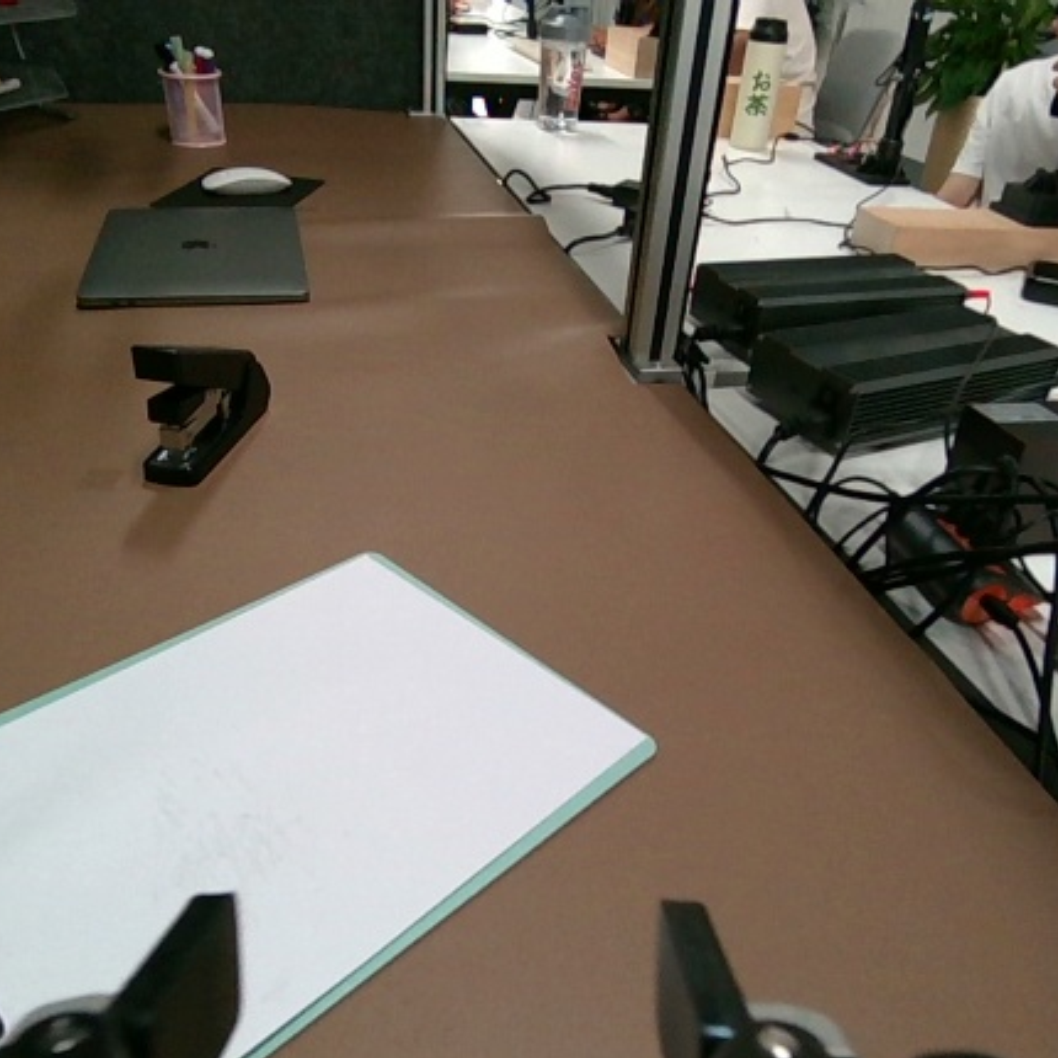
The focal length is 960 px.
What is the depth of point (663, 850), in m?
0.405
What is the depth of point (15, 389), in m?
0.725
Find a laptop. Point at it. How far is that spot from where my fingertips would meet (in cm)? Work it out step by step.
Where the fingertips would meet: pixel (454, 941), depth: about 16.4 cm
Laptop: pixel (180, 257), depth: about 97.6 cm
Ahead = object depth - fingertip depth = 97.6 - 16.4 = 81.2 cm
Right of the fingertips: about -33.6 cm
Down from the fingertips: about -40.8 cm
Distance = sqrt(ahead^2 + right^2 + down^2) = sqrt(81.2^2 + (-33.6)^2 + (-40.8)^2) = 96.9 cm
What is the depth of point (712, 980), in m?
0.126
